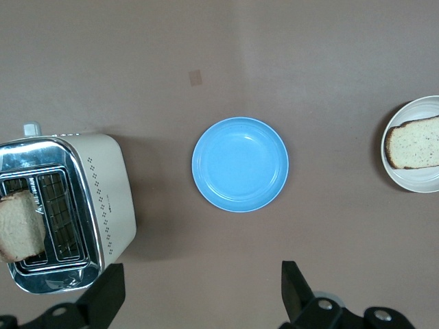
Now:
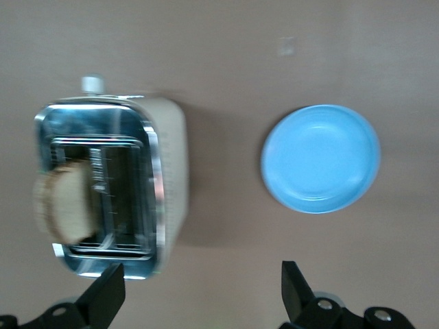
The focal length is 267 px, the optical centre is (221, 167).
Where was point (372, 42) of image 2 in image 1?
[261, 64]
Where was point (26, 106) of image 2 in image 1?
out of view
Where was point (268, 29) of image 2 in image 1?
[177, 66]
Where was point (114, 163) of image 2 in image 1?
[51, 188]
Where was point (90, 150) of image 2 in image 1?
[28, 180]
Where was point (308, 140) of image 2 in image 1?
[228, 149]
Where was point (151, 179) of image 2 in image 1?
[80, 196]
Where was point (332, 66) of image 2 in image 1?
[234, 86]
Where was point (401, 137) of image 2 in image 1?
[306, 134]
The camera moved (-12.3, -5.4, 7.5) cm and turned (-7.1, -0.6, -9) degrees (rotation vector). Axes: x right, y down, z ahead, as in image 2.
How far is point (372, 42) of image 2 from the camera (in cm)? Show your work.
In image 1: (261, 64)
Lens distortion: small
Without the rotation = (261, 64) rotated by (7.1, 0.6, 9) degrees = (285, 32)
Parallax in x = 285 - 372 = -87 px
Pixels from centre = 285 - 221 = 64 px
Depth = (focal length * move right - pixels from centre * move ahead) / parallax = (267 * (-12.3) - 64 * 7.5) / (-87) = (-3284.1 - 480) / (-87) = -3764.1 / (-87) = 43.3 cm
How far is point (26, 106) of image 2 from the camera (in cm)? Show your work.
In image 1: out of view, so can't triangulate
Estimated depth ≈ 49.1 cm
